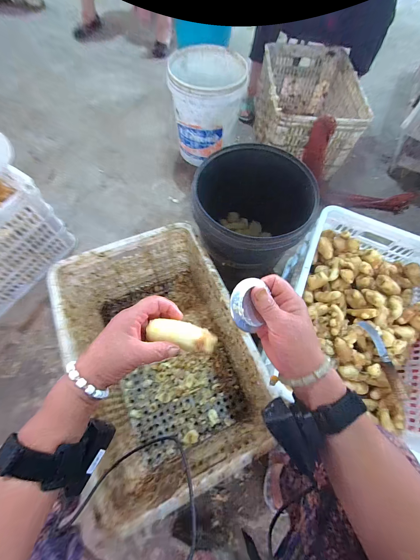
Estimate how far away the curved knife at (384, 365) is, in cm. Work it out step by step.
Edges: (363, 321), (405, 399)
Real size across the line of sight ≈ 20.4 cm
Size in the image = √((405 − 363)² + (399 − 321)²) = 89 px
Focal length ≈ 230 px
Distance = focal length × real size ÷ size in the image = 230 × 20.4 ÷ 89 = 52.7 cm
